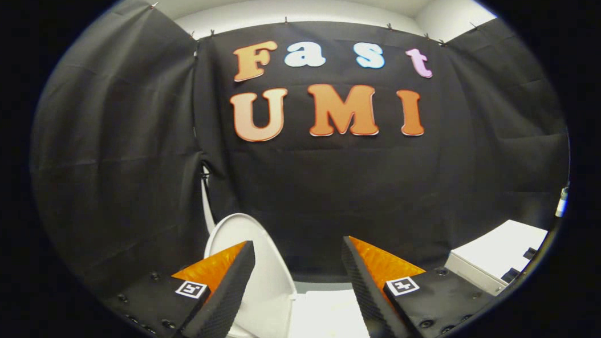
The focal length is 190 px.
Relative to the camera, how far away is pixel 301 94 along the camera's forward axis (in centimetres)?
106.8

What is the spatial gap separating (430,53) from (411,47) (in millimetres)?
199

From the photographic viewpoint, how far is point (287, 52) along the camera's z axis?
1075 millimetres

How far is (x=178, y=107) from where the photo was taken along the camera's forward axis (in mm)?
936

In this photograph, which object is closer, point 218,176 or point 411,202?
point 411,202

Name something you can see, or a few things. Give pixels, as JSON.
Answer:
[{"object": "black cloth wall", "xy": [112, 143]}, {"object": "glossy white plastic toilet lid", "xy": [271, 285]}, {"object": "white box", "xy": [499, 257]}]

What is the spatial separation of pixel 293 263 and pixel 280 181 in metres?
0.77

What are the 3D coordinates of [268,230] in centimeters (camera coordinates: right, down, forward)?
(-23.0, 51.4, 127.9)

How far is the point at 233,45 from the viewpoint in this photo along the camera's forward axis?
1.10 m

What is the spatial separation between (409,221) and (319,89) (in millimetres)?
1154

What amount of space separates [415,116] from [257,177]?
3.761 ft

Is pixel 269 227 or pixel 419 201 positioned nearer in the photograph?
pixel 419 201

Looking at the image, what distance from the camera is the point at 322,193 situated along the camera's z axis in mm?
1133

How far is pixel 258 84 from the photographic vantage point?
3.600ft

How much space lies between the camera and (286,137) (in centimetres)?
111.0

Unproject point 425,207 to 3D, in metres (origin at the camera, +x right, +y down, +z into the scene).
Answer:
(0.847, 0.299, 1.044)

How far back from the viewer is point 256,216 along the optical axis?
1.28 m
